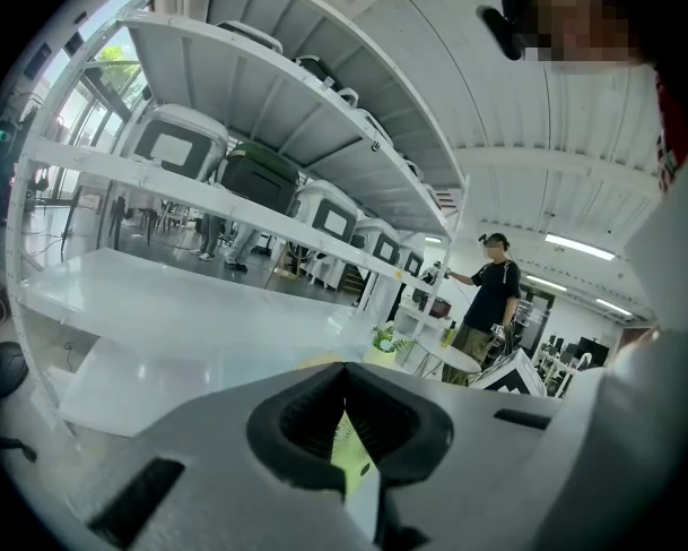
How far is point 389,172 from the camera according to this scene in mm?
723

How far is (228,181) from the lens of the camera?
44.7cm

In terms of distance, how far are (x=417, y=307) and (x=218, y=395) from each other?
2.331 metres

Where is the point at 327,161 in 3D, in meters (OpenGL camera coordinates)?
(-0.087, 0.598, -0.792)

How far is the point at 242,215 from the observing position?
0.351 metres

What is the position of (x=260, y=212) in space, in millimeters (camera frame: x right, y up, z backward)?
(-202, 155, -375)

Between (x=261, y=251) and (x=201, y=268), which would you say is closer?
(x=201, y=268)

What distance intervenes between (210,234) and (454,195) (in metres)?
4.145

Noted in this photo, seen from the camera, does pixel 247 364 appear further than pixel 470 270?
No

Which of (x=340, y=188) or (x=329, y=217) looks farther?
(x=340, y=188)

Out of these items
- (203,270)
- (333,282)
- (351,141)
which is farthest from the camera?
(333,282)

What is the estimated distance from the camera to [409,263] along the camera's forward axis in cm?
111.0

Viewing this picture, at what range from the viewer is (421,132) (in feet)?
2.571

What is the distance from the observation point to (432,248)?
4.853 metres

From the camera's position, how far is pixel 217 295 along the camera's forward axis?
0.657m

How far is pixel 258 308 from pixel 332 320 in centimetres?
42.4

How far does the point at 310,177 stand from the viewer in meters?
1.015

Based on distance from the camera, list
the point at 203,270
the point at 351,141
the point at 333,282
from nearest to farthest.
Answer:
the point at 351,141
the point at 203,270
the point at 333,282

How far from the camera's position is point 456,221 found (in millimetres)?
1145

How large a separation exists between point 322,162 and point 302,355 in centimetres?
91.5

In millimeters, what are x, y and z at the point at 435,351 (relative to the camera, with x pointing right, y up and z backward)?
(587, -482, -957)

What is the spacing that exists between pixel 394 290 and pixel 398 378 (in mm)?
1644

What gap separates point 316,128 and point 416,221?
36.69 inches
